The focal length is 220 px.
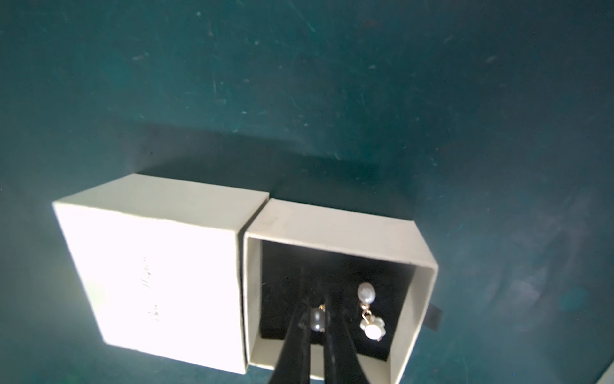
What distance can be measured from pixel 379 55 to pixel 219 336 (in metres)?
0.137

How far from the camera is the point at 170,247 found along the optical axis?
0.091 metres

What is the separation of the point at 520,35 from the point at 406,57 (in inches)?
1.60

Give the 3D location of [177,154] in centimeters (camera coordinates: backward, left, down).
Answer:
(-11.7, 7.2, -1.7)

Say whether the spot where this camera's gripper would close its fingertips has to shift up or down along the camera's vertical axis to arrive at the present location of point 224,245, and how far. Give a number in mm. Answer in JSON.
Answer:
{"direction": "up", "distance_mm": 30}

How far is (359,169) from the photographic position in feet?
0.343

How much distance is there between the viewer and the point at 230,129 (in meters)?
0.108

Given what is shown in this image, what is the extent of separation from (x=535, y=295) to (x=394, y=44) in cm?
13.8

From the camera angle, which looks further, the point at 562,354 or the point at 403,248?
the point at 562,354

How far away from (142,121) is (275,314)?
11.9 centimetres

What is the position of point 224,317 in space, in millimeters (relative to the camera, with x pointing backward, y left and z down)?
(-98, 39, 55)

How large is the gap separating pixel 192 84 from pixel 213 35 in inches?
0.91

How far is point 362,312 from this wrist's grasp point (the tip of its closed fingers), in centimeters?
2.8

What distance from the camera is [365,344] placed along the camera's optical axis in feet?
0.359

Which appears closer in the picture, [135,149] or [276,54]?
[276,54]

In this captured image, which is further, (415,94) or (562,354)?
(562,354)

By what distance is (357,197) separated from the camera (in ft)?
0.359

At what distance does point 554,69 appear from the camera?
3.24 inches

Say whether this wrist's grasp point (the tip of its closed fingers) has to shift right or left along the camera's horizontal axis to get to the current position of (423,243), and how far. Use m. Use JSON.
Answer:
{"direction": "right", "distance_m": 0.047}

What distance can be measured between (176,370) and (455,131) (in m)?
0.261

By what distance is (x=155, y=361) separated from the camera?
0.603 ft

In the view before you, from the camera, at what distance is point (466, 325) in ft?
0.409

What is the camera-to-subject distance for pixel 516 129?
90mm

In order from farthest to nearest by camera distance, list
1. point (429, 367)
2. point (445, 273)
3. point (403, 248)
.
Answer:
point (429, 367) > point (445, 273) > point (403, 248)

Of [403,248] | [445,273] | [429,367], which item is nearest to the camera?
[403,248]

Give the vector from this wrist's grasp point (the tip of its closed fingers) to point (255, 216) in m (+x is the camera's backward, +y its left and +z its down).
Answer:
(-0.003, 0.025, -0.039)

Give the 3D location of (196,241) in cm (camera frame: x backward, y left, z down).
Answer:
(-8.8, 4.6, 2.0)
